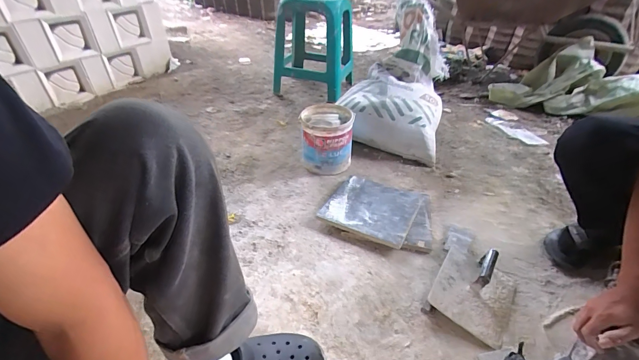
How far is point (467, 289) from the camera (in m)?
0.750
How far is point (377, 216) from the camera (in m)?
0.962
